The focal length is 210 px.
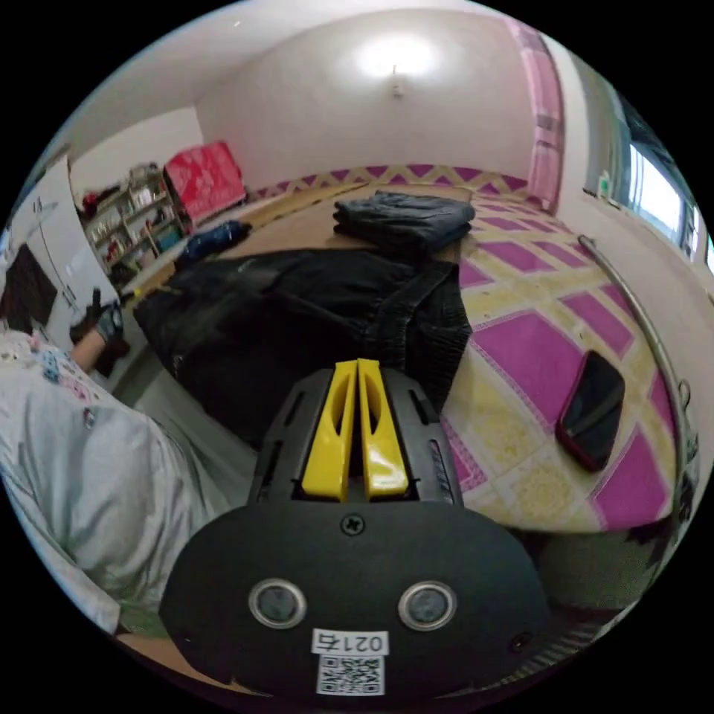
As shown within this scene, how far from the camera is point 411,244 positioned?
348mm

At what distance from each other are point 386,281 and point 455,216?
0.277m

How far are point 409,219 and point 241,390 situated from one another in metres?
0.422

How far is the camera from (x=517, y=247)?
403 mm

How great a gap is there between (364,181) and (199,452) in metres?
2.125

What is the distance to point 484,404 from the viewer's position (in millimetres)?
193

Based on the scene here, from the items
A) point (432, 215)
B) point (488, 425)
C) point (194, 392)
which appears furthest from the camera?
point (432, 215)

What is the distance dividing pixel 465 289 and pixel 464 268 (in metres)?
0.079

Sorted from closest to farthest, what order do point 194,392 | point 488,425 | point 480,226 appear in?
1. point 488,425
2. point 194,392
3. point 480,226

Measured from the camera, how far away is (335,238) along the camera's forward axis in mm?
503

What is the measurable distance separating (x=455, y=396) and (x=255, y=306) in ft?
1.041

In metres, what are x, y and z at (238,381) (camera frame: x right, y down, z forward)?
(-0.150, 0.021, 0.240)

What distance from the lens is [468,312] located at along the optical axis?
0.894 feet

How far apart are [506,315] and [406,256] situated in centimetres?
20.9

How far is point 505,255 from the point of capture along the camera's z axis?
37.3cm

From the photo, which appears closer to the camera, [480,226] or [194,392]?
[194,392]

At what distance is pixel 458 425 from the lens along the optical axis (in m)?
0.187

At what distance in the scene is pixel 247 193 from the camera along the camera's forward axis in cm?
194.1

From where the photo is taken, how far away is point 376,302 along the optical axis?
264 mm

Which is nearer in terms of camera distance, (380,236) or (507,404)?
(507,404)

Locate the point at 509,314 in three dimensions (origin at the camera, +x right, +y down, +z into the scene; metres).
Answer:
(0.226, -0.074, 0.261)

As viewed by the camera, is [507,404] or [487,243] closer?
[507,404]

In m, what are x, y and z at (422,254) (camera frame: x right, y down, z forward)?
(0.118, -0.200, 0.344)
